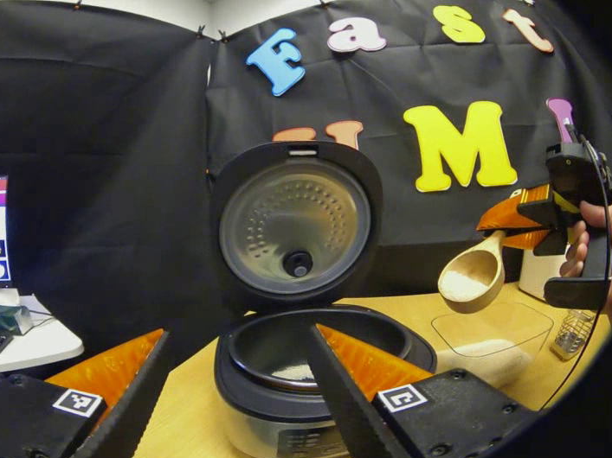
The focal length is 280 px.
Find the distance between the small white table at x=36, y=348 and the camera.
That's 25.9 centimetres.

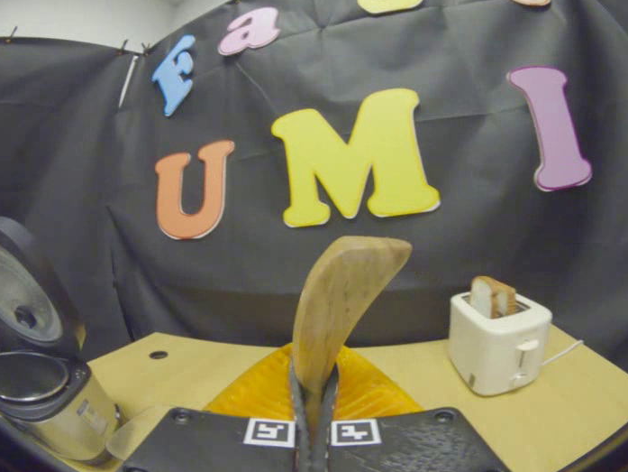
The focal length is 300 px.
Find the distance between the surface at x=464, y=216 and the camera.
That's 54.3 centimetres.

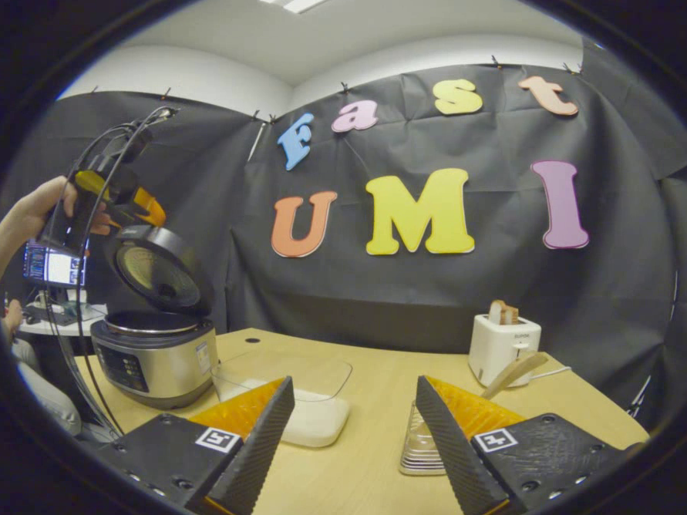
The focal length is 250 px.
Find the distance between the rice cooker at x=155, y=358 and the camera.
That's 26.9 centimetres.

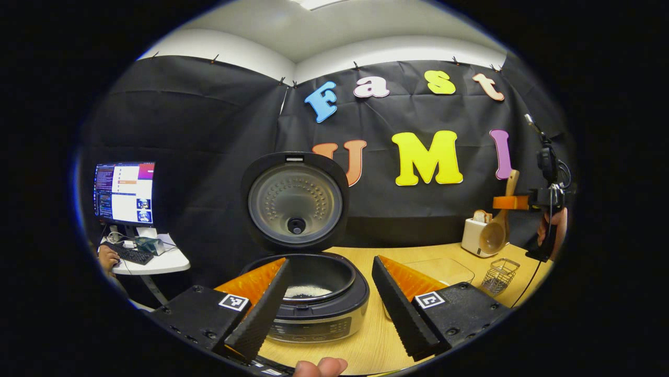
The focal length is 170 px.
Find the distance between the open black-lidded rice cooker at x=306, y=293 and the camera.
That's 30.3 centimetres.

